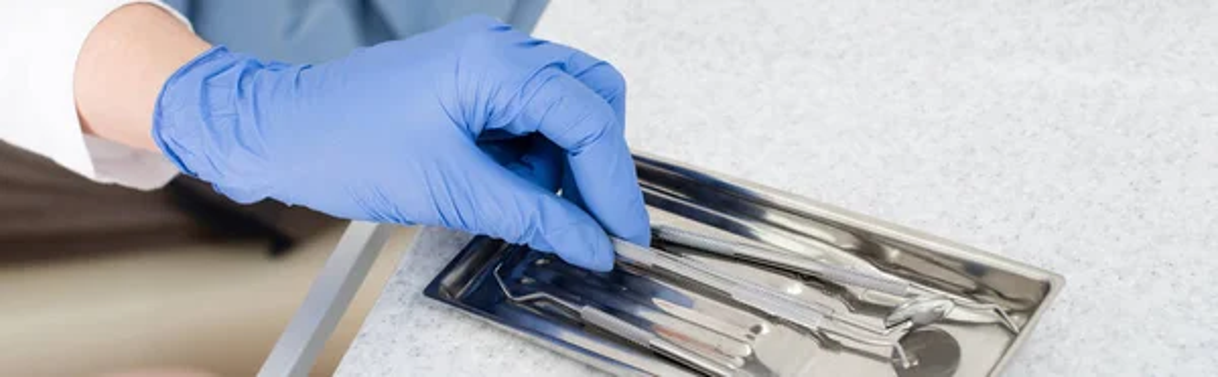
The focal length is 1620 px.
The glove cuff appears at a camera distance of 62 cm.
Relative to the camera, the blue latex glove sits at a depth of 59 cm.
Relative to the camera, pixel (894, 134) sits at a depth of 68 cm.
